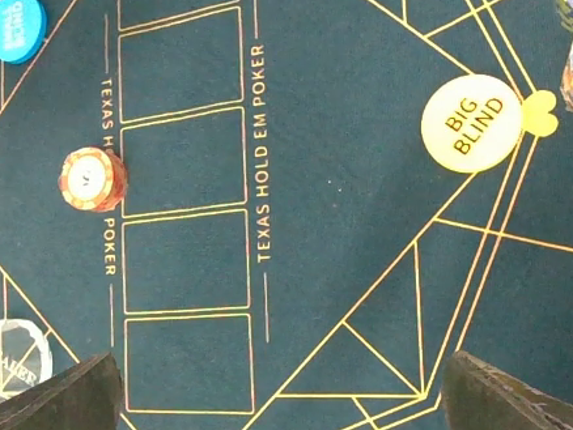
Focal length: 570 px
### How far am I from the blue small-blind disc, measured at the fingertips?
37.8 centimeters

